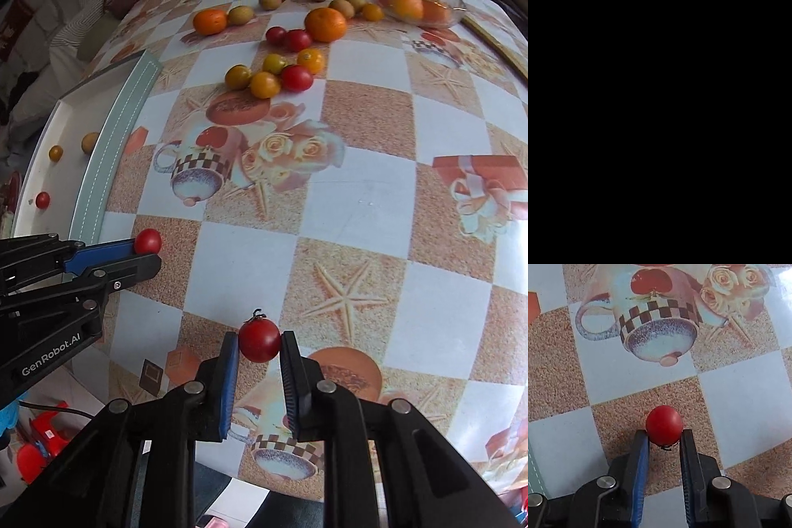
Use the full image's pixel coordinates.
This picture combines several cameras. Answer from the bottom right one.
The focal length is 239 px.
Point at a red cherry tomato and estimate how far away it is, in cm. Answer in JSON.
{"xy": [664, 425], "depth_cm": 11.4}
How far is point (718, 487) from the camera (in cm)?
7.4
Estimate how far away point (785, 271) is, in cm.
16.5
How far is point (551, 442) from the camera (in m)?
0.12
